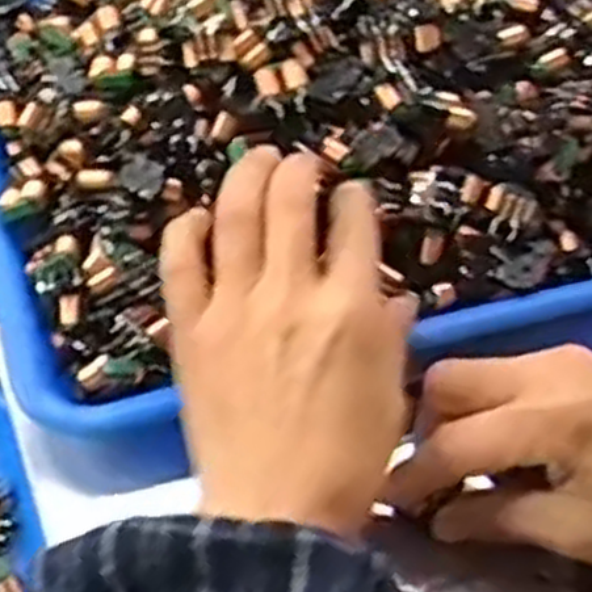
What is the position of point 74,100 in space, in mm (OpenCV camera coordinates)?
(-89, -78, 406)

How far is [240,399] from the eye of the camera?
0.320m

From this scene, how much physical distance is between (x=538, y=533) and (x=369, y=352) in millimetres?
77

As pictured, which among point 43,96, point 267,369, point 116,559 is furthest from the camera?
point 43,96

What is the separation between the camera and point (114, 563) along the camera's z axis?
0.940ft

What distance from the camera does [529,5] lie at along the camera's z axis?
43.7cm

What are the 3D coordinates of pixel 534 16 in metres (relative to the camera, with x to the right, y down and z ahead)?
(0.099, -0.117, 0.438)

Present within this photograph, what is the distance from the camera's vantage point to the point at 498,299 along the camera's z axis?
0.404 metres

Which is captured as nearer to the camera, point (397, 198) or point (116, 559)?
point (116, 559)

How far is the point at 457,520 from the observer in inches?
14.07

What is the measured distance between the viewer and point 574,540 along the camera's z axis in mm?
328

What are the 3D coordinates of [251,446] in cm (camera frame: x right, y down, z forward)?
(-1.4, 4.5, 31.4)

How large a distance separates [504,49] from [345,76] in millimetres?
67

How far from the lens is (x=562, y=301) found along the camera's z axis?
406 mm

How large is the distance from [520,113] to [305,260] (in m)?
0.130

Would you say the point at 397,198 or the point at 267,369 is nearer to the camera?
the point at 267,369

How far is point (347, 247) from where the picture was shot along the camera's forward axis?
349 millimetres

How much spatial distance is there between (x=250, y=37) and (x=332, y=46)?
3.3 cm

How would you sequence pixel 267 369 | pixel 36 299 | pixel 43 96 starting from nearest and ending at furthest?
pixel 267 369
pixel 36 299
pixel 43 96

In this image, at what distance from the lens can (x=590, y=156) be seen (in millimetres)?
436

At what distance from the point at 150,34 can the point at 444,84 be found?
119 millimetres
